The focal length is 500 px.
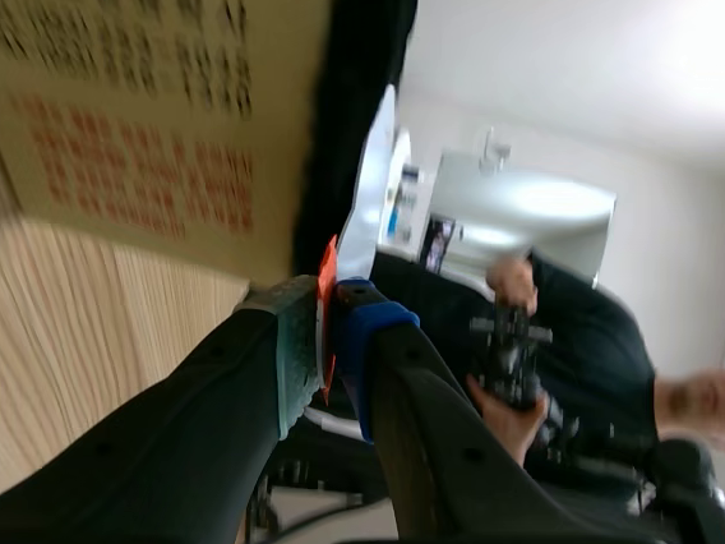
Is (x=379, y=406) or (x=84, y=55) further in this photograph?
(x=84, y=55)

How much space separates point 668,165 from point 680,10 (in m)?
1.148

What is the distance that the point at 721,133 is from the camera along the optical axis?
1.910m

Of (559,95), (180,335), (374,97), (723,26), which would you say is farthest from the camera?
(559,95)

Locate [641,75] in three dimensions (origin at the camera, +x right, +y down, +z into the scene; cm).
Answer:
(98.0, -68.9, 172.1)

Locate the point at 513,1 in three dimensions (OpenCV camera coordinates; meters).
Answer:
(0.480, -0.856, 1.572)

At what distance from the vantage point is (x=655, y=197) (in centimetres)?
236.3

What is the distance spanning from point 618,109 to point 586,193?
561 millimetres

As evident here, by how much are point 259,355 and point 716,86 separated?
2068 millimetres

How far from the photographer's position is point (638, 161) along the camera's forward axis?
7.755ft

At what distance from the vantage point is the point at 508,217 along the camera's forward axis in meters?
2.694

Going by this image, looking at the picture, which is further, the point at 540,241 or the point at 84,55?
the point at 540,241

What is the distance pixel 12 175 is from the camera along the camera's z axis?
0.165 metres

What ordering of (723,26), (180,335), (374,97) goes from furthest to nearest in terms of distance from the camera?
(723,26), (180,335), (374,97)

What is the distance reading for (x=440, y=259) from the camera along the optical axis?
279.4 cm

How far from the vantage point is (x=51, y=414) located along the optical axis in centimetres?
22.2

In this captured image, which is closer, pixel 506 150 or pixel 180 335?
pixel 180 335

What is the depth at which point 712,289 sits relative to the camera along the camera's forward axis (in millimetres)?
2338

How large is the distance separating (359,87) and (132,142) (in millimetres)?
69

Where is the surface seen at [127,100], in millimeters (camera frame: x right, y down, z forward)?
(-62, -46, 134)

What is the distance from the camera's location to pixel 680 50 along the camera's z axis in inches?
60.07

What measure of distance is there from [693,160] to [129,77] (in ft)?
8.650

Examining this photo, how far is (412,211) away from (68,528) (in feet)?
8.289
